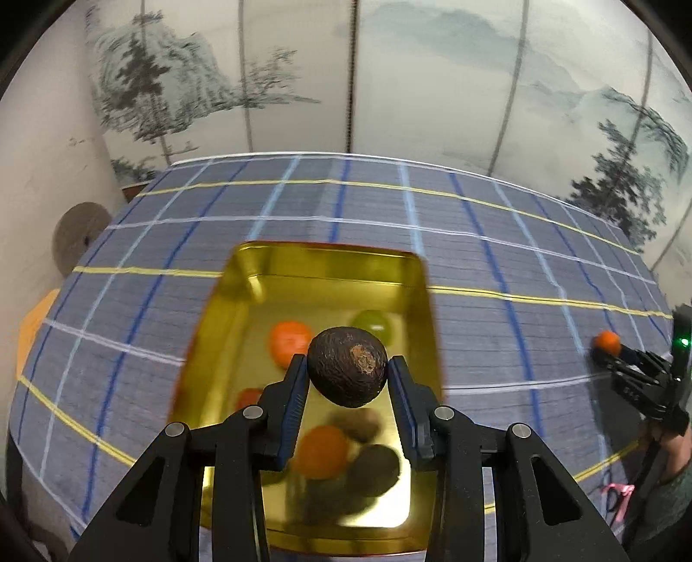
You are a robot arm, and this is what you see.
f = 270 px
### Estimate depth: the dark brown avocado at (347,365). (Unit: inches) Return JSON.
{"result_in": 4.1}

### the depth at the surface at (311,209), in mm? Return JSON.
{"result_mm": 358}

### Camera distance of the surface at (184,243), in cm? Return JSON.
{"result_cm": 30.9}

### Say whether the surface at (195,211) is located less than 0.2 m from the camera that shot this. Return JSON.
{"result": false}

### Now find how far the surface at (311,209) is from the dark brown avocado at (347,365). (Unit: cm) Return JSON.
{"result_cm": 29.7}

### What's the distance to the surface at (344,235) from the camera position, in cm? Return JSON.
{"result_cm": 32.2}

